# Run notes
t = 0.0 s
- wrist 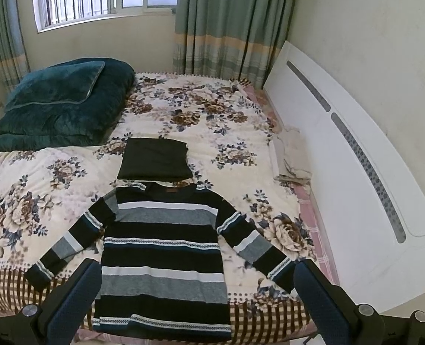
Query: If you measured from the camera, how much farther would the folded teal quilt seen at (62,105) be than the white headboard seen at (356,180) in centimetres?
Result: Something like 23.1 centimetres.
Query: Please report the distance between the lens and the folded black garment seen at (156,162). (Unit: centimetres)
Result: About 101.6 centimetres from the camera.
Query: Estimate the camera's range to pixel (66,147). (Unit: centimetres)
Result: Looks like 104.4 centimetres.
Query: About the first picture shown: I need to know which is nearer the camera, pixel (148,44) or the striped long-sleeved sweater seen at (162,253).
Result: The striped long-sleeved sweater seen at (162,253) is closer to the camera.
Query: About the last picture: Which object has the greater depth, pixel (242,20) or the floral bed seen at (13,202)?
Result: Farther: pixel (242,20)
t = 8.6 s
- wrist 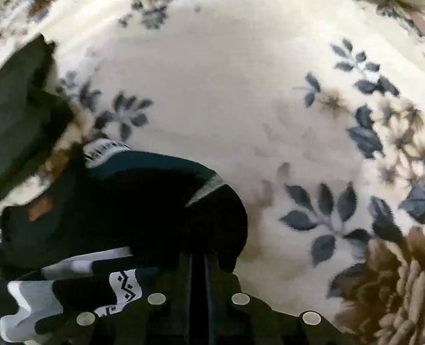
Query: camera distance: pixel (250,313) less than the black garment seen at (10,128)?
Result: yes
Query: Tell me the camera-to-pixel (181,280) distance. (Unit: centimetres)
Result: Estimated at 8.6 centimetres.
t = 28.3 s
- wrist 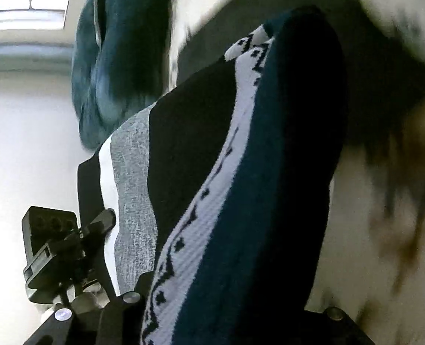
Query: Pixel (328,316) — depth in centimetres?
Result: I'd say 6.9 centimetres.
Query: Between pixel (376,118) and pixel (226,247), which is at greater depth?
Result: Pixel (376,118), it's more distant.
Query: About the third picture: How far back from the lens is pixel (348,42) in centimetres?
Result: Close to 12.7 centimetres.
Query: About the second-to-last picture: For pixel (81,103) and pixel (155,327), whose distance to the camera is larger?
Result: Pixel (81,103), it's more distant.
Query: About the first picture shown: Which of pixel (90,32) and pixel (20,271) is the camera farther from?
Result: Pixel (90,32) is further away.
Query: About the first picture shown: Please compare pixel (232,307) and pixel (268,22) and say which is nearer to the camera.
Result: Should be pixel (232,307).
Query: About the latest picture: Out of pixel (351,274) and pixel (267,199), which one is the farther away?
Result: That would be pixel (351,274).
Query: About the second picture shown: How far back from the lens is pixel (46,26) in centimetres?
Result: Maybe 30.1 centimetres.
